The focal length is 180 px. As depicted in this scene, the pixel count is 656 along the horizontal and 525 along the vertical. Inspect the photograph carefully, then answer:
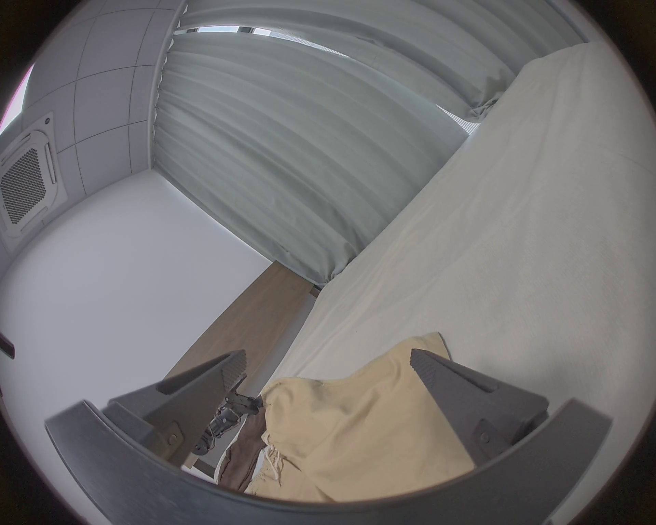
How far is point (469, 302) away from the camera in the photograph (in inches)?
7.63

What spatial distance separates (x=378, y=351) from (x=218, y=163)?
5.036ft

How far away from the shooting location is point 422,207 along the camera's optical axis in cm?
62.4

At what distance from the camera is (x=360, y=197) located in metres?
0.96

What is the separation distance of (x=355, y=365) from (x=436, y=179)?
802 millimetres

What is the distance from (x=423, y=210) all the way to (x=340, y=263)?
0.75m

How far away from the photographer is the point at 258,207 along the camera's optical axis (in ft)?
4.06

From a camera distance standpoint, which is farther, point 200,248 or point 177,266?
point 200,248

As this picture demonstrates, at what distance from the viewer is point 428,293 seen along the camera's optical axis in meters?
0.29

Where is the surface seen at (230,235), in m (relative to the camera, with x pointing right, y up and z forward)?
(-0.867, 0.244, 1.450)

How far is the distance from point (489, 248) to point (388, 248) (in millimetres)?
467

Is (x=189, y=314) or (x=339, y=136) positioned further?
(x=189, y=314)

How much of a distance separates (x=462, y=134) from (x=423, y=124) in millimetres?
189

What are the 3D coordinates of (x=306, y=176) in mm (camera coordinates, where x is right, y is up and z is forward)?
(-126, 517, 989)

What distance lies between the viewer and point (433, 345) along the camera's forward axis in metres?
0.19

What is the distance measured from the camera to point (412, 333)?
0.848 feet

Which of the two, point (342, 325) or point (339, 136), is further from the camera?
point (339, 136)

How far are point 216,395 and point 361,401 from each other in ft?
0.68

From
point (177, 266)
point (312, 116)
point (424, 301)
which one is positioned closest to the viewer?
point (424, 301)

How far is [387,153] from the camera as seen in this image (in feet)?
2.55

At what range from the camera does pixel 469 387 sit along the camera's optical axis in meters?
0.04

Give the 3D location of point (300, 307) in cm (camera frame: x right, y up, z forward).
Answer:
(-20.2, -33.0, 128.3)

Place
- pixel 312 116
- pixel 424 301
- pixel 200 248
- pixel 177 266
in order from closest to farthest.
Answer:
pixel 424 301
pixel 312 116
pixel 177 266
pixel 200 248
